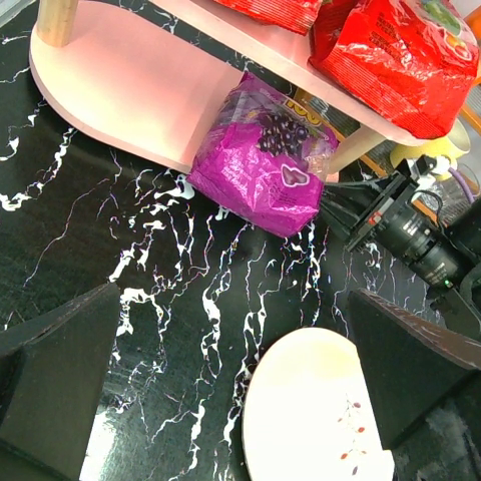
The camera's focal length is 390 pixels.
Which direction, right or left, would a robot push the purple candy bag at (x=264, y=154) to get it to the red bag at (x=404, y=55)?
right
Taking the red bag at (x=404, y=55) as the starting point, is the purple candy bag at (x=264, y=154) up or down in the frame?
down
